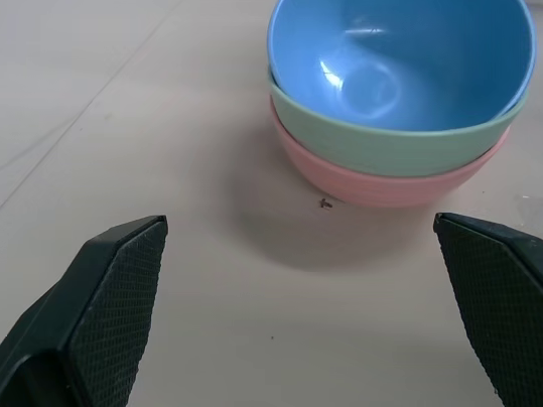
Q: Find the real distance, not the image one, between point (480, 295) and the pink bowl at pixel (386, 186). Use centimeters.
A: 10.9
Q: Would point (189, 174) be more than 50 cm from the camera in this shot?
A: no
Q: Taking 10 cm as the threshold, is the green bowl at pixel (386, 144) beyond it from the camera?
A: yes
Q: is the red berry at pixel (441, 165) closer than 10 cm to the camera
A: no red berry visible
